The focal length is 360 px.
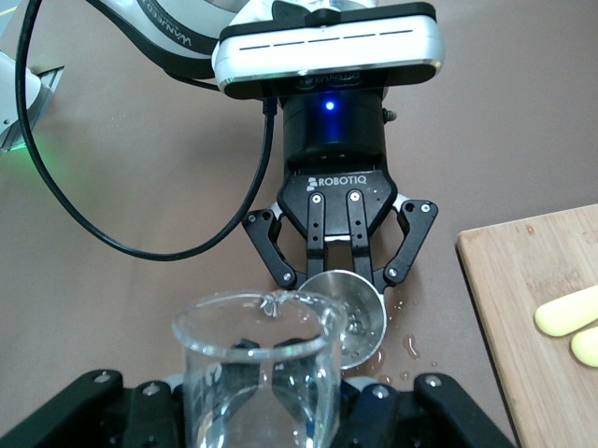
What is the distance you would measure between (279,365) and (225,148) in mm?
374

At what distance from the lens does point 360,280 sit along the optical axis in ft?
0.618

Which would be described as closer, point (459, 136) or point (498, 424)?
point (498, 424)

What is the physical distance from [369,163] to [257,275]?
169mm

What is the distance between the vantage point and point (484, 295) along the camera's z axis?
10.71 inches

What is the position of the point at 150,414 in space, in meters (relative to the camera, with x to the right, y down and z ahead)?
(-0.042, 0.052, 0.099)

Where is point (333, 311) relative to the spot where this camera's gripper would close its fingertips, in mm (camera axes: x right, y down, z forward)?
(27, -15, 27)

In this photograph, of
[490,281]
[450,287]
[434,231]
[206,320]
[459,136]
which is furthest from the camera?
[459,136]

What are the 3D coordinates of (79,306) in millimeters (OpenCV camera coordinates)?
(-251, 92, 406)

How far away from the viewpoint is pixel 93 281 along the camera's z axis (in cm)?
41.8

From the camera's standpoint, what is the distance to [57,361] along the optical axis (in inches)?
15.04

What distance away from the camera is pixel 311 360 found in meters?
0.122

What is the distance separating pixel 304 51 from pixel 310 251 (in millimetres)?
116

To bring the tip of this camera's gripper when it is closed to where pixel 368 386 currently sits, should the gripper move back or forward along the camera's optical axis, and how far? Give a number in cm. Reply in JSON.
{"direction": "back", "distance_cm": 5.5}

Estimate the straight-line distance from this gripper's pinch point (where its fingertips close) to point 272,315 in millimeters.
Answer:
19

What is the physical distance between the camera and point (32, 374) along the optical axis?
38.4 centimetres

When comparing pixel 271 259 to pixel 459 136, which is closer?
pixel 271 259

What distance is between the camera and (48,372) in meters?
0.378

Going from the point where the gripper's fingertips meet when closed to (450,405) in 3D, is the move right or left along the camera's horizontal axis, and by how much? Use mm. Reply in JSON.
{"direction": "right", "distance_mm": 52}

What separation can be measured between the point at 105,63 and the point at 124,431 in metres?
0.718

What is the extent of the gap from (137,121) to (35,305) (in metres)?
0.281

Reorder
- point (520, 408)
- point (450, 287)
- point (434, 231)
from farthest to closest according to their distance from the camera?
point (434, 231) > point (450, 287) > point (520, 408)

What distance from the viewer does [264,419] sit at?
0.110 m

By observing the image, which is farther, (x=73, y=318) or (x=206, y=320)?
(x=73, y=318)

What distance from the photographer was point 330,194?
24.5 centimetres

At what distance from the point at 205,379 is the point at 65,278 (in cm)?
41.2

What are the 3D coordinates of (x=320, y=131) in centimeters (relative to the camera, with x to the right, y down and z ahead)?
(1.3, -6.2, 23.7)
